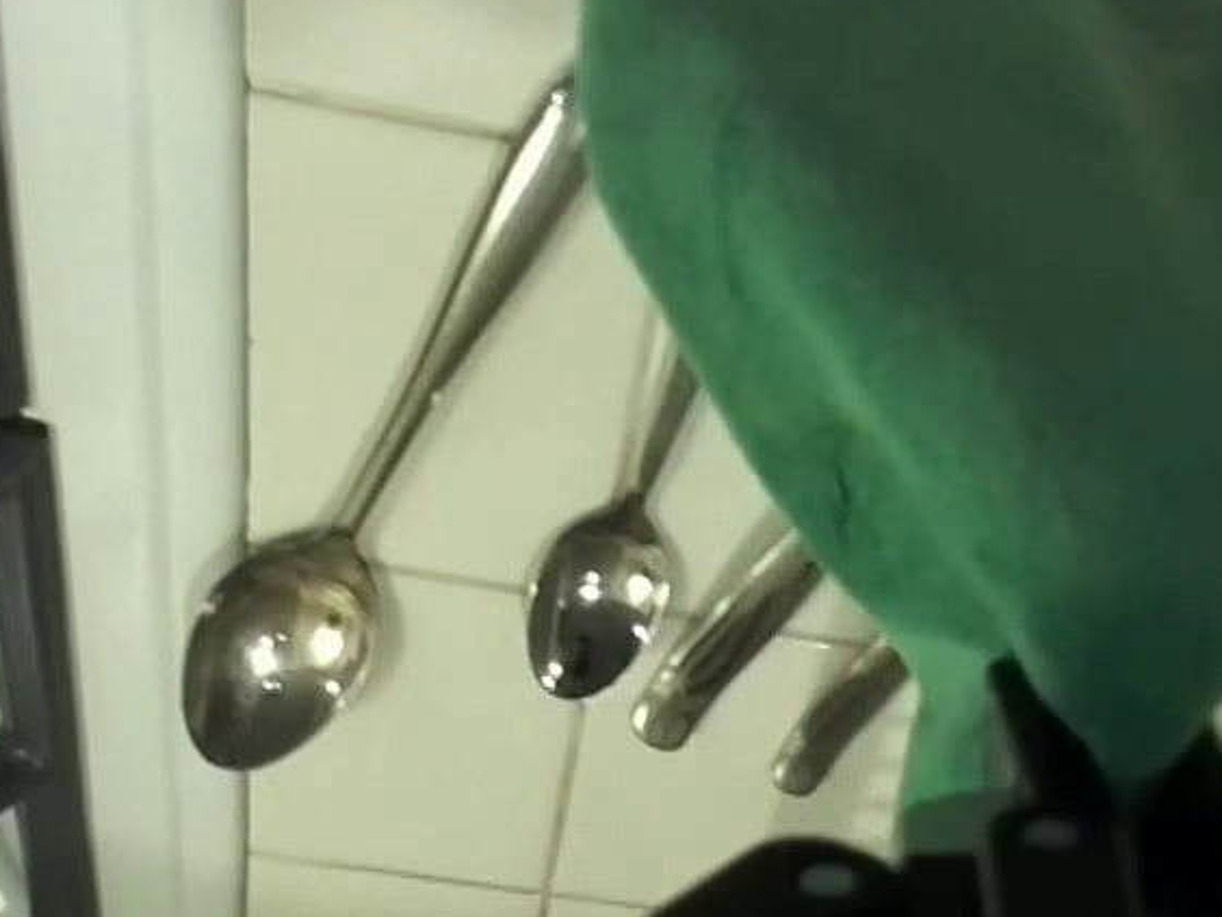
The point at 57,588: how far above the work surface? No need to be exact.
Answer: ~0 inches
